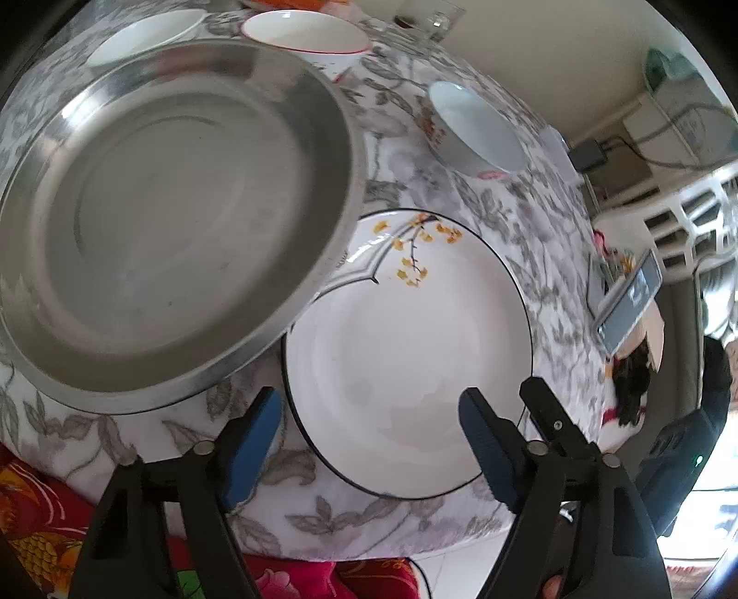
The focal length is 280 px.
Is the spot at pixel (x=461, y=468) more distant from the camera than 7.3 cm? (yes/no) -> Yes
Compute the depth of the spot at pixel (x=585, y=212) in camera coordinates. (Unit: centimeters) -> The camera is 37.0 cm from the spot at pixel (x=585, y=212).
How far off is the spot at pixel (x=291, y=464) from whoever took this picture (centimeters)? -> Approximately 14.5 cm.
The spot at pixel (x=340, y=413) or the spot at pixel (x=218, y=303), which one's closer? -> I'd say the spot at pixel (x=218, y=303).
What's the distance to the spot at pixel (x=160, y=147) from the camera position (centimeters)? -> Approximately 11.5 cm.
Estimate the distance that separates the spot at pixel (x=585, y=212) and the spot at pixel (x=160, y=147). (Unit: centimeters) -> I'd say 58.2 cm.
